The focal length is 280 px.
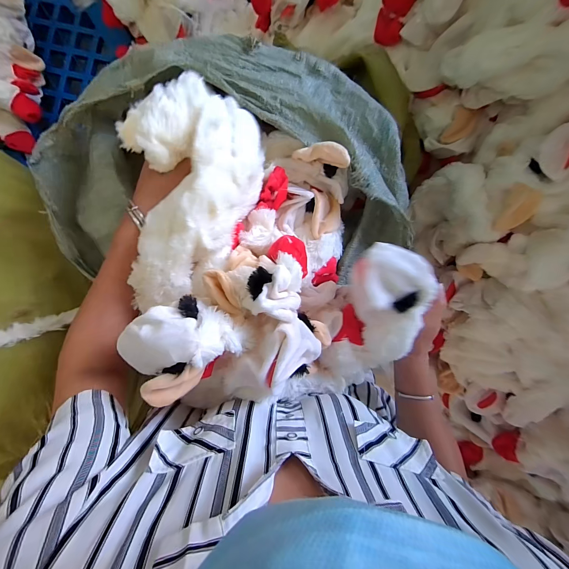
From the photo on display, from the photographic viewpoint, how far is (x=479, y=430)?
79.5 centimetres

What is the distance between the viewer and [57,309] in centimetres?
51.7

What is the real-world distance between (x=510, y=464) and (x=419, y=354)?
63.3cm

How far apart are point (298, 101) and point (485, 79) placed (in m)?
0.465

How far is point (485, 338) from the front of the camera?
0.701 meters

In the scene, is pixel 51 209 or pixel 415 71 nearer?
pixel 51 209

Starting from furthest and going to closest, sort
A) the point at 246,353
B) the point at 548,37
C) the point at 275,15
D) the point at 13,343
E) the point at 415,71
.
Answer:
the point at 275,15
the point at 415,71
the point at 548,37
the point at 13,343
the point at 246,353

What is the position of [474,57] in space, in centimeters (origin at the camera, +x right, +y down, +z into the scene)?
(39.7, -47.3, 59.0)

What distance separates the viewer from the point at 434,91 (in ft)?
2.311

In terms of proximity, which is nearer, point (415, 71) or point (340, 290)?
point (340, 290)

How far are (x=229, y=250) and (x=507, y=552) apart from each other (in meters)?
0.377

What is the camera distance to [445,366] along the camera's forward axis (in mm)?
828

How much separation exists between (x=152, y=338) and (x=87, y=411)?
10.7 centimetres

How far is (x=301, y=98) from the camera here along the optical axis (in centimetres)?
42.7

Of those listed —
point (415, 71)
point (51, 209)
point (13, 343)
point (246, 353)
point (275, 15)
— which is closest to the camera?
point (246, 353)

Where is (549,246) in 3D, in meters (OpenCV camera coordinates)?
(0.552, -0.080, 0.590)

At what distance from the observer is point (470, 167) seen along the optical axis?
0.656 metres

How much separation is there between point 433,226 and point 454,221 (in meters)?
0.075

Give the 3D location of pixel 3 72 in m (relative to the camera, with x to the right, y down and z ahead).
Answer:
(-0.885, -0.667, 0.890)

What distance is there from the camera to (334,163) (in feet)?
1.397

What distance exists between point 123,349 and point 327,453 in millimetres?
243

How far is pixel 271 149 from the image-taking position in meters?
0.457

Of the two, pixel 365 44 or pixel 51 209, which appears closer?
pixel 51 209
